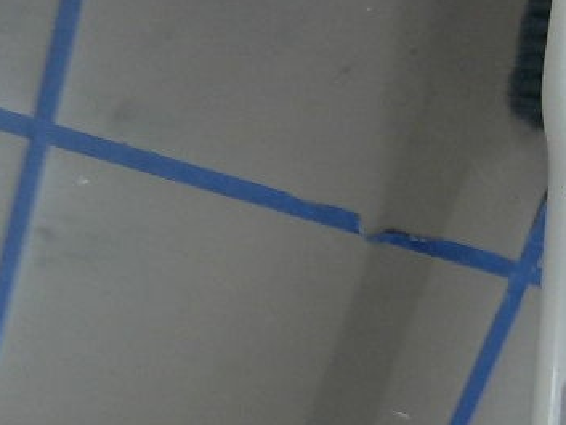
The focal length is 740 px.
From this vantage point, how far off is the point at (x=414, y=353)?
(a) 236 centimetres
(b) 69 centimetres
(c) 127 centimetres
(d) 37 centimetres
d

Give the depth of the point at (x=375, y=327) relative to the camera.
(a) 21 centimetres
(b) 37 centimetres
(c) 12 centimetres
b

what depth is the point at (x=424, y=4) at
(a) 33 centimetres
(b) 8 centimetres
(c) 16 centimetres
a

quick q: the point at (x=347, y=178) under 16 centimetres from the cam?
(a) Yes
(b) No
b

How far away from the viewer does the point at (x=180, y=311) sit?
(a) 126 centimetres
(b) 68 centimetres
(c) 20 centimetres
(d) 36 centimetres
d

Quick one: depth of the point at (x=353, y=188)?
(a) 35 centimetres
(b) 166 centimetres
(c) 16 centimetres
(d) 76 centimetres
a

